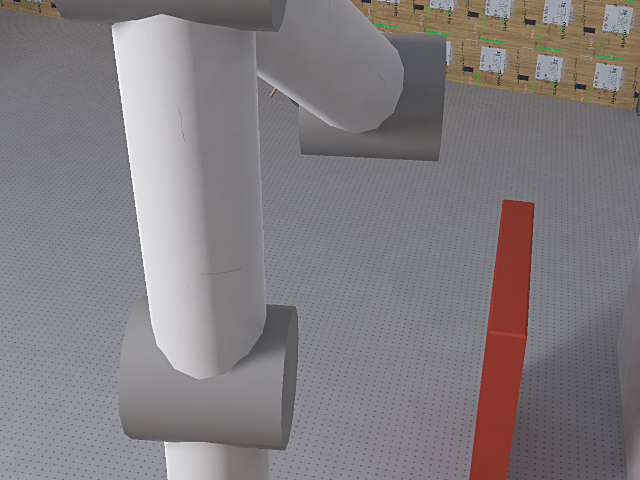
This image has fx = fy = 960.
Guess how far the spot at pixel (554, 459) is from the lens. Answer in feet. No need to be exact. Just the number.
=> 6
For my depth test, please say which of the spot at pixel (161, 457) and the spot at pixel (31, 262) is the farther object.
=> spot at pixel (31, 262)
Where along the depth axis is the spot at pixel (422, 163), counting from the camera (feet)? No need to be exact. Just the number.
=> 10
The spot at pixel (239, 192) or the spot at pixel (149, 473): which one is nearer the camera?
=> spot at pixel (239, 192)
